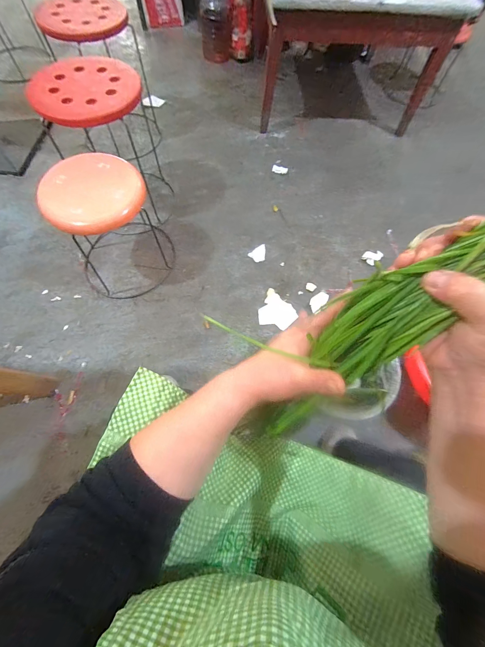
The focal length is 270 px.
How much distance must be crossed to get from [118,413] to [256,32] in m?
2.212

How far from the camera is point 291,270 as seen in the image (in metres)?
1.056

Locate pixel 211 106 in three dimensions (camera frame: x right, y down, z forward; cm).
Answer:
(-16.9, -119.8, 148.8)

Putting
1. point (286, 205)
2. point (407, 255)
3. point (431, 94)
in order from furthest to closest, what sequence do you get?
point (431, 94)
point (286, 205)
point (407, 255)

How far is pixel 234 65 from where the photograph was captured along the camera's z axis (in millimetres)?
1651

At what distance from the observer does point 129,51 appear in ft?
5.016

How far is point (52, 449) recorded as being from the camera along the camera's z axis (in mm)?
838

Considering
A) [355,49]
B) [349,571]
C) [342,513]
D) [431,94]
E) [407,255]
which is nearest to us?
[407,255]

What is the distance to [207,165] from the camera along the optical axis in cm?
127.3

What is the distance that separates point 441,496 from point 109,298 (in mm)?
1000

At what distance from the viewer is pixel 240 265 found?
3.431 ft

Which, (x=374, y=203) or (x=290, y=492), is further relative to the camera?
(x=374, y=203)

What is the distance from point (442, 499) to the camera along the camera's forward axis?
9.35 inches

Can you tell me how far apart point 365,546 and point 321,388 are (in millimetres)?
266

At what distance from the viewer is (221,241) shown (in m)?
1.099

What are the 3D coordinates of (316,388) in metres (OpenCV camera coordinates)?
(0.067, 0.059, 0.244)

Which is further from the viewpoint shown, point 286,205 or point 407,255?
point 286,205

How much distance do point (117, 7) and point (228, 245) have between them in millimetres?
959

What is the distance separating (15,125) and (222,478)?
172.3 cm

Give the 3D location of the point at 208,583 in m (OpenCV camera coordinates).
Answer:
(-0.030, 0.233, 0.241)

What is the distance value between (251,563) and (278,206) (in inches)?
46.21

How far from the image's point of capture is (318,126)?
1.385 metres

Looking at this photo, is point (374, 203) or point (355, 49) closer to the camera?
point (374, 203)
